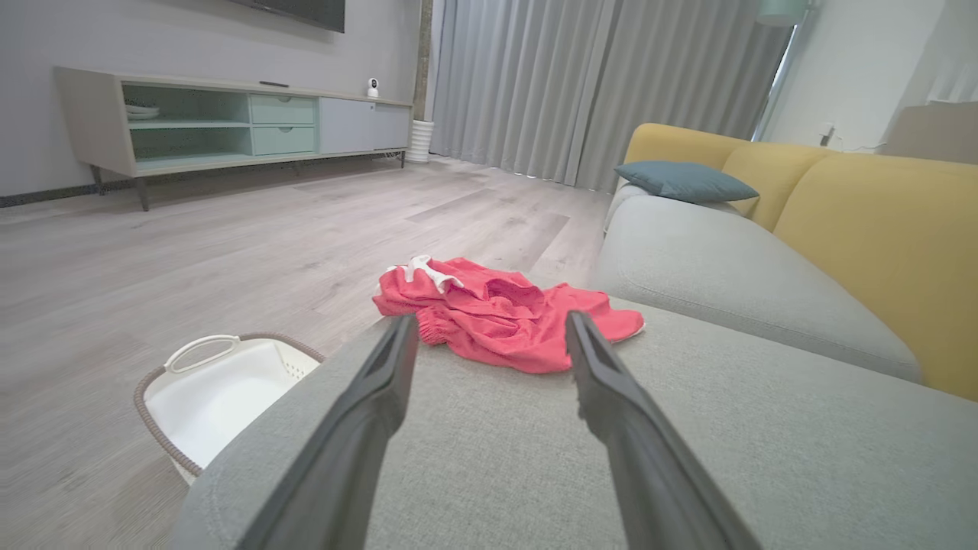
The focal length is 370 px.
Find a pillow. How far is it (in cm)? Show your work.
Pixel: (684, 182)
Endpoints: (615, 168), (758, 195)
Apparent size = √((758 - 615)² + (195 - 168)²) = 146 px
Actual size ≈ 65.5 cm
Depth = focal length · actual size / apparent size = 370 · 65.5 / 146 = 166.0 cm
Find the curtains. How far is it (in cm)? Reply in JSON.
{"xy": [581, 85], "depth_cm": 341.7}
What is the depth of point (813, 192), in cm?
125.0
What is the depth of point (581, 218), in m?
2.56
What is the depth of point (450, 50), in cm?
368.2
